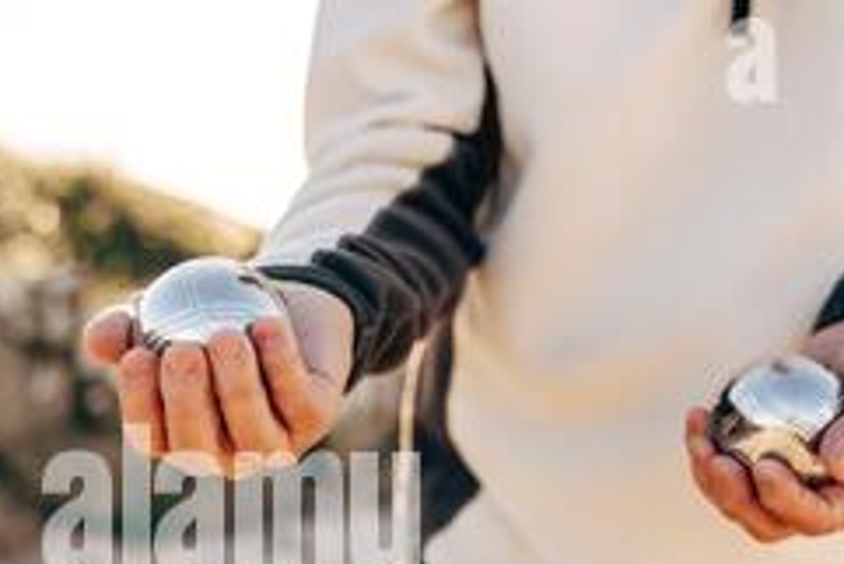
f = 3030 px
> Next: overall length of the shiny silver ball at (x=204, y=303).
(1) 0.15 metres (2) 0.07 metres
(2) 0.07 metres
